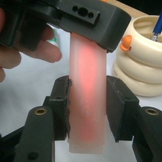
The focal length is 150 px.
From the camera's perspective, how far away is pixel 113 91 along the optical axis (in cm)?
8.4

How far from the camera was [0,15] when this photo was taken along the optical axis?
0.318 ft

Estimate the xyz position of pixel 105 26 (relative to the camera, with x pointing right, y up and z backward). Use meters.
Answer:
(0.014, 0.030, -0.083)

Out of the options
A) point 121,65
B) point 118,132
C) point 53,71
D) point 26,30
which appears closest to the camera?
point 118,132

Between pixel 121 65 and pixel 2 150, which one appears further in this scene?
pixel 121 65

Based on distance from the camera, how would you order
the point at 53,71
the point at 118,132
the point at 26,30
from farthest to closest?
1. the point at 53,71
2. the point at 26,30
3. the point at 118,132

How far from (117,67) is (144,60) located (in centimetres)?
6.0

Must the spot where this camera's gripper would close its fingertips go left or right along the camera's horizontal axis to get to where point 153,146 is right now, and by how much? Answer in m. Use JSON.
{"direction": "right", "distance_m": 0.024}

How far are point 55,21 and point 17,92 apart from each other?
185 mm

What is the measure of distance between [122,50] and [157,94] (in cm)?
9.5

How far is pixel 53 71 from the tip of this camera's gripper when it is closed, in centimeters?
18.1

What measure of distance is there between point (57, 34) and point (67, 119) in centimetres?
32.7

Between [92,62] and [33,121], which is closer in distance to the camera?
[33,121]

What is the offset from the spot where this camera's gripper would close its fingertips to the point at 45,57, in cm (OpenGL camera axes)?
(-3.8, 3.0, -3.2)

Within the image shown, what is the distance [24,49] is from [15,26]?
0.045 m

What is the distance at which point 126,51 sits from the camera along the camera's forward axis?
8.16 inches

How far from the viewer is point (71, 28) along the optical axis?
0.088 meters

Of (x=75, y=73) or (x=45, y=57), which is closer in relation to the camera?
(x=75, y=73)

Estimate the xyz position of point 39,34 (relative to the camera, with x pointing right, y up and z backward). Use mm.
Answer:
(-37, 41, -129)

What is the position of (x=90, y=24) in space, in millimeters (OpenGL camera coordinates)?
(5, 32, -83)

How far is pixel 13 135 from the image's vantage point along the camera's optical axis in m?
0.063

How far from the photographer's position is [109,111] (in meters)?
0.088

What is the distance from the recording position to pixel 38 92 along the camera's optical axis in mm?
249

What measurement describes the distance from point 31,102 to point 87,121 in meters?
0.172

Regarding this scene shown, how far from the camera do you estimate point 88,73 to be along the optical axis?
0.291ft

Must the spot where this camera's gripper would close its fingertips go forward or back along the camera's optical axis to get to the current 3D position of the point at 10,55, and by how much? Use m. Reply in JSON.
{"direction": "forward", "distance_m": 0.024}

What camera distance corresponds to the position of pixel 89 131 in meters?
0.087
